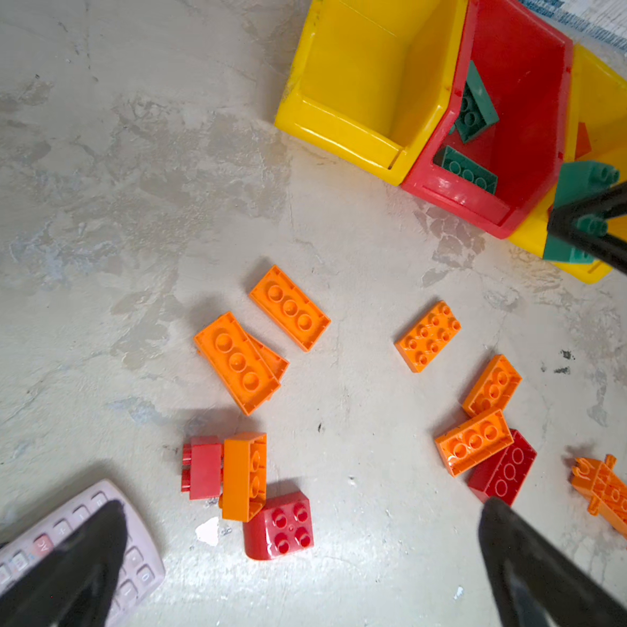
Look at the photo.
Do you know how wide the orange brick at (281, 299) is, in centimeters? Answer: ~3.1 centimetres
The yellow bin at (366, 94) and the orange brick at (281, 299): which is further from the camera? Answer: the yellow bin
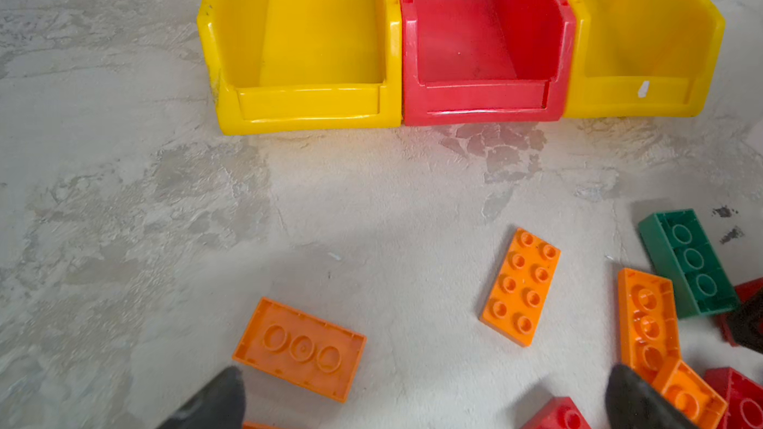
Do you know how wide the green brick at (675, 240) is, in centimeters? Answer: ~3.7 centimetres
